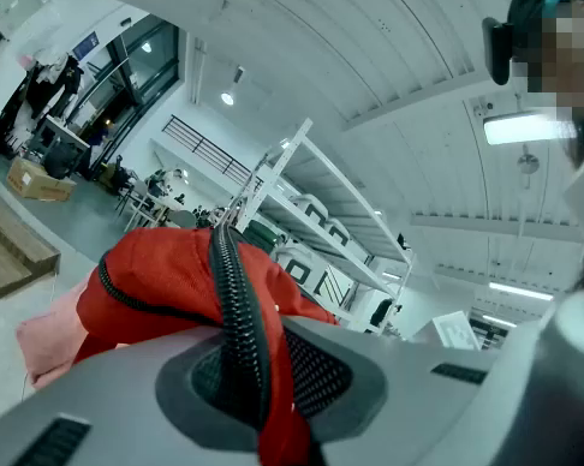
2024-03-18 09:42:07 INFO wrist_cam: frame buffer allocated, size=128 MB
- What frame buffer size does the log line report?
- 128 MB
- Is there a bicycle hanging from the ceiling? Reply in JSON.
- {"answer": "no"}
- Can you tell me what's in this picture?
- A red fabric item with a black zip lies across a grey surface in the foreground, with white shelving, a cardboard box and a high white ceiling with lights in the large room behind it.
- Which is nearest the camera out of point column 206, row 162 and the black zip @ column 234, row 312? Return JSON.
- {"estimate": "black zip @ column 234, row 312"}
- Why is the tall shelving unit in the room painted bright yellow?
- The shelving unit is white, not bright yellow.
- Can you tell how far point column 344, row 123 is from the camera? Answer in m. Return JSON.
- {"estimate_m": 1.88}
